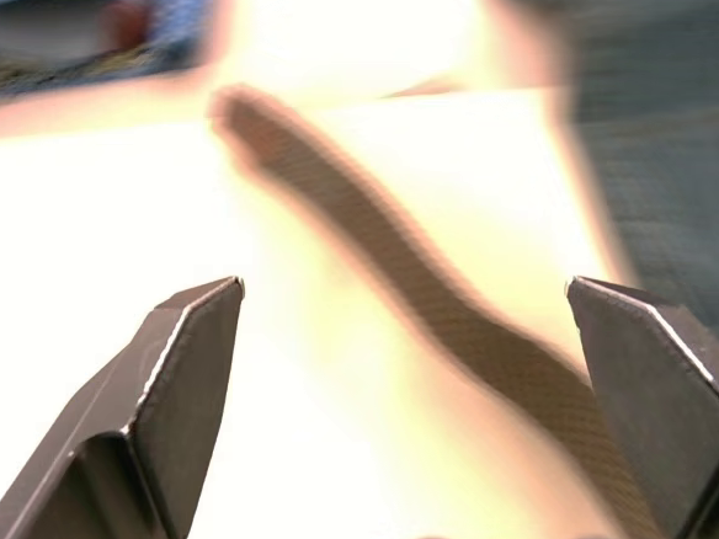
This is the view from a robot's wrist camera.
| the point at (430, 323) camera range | 17.4 centimeters |
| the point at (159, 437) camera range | 6.4 centimeters |
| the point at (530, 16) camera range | 24.3 centimeters |
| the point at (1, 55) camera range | 27.1 centimeters |
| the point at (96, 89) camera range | 28.3 centimeters |
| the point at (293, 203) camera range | 21.3 centimeters |
